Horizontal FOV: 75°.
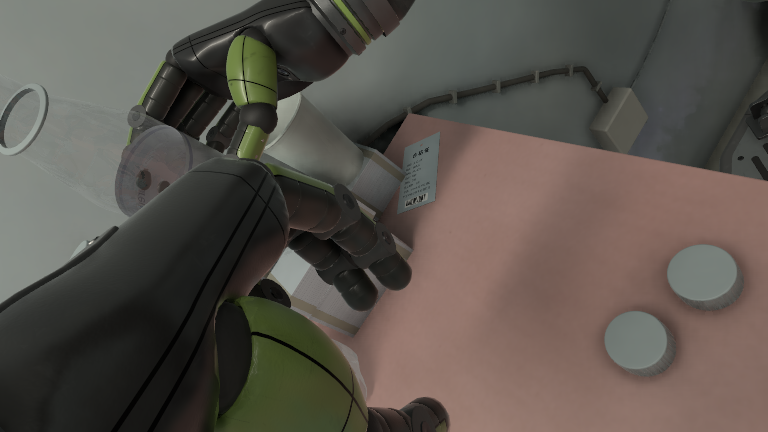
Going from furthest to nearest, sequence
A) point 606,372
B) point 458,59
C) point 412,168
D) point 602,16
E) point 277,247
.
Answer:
point 602,16
point 458,59
point 412,168
point 606,372
point 277,247

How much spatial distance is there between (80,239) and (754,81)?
131.9cm

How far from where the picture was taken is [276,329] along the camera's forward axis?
0.098 meters

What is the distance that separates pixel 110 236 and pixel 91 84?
0.412m

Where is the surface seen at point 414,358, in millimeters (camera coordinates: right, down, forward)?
(26, 121, 420)

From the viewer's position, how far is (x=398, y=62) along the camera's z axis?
0.602 m

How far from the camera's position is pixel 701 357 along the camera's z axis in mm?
281

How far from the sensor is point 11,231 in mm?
438

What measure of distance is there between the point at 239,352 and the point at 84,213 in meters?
0.451

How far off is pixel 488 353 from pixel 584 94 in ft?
1.902

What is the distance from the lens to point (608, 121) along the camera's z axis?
0.810 metres

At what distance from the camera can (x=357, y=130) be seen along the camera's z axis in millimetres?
597

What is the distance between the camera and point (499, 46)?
681mm

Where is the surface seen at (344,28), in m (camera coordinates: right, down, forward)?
(-0.024, -0.112, 0.298)

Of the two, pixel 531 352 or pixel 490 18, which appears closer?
pixel 531 352

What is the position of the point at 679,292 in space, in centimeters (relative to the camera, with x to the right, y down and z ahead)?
(17.1, 4.4, 28.8)

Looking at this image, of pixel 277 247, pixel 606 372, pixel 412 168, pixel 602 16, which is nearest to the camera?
pixel 277 247

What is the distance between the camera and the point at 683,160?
3.390ft

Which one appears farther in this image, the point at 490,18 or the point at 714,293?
the point at 490,18

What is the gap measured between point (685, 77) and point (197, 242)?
3.557 ft

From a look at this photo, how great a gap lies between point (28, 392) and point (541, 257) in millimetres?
359

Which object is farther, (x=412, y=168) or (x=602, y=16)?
(x=602, y=16)

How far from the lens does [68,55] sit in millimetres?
425
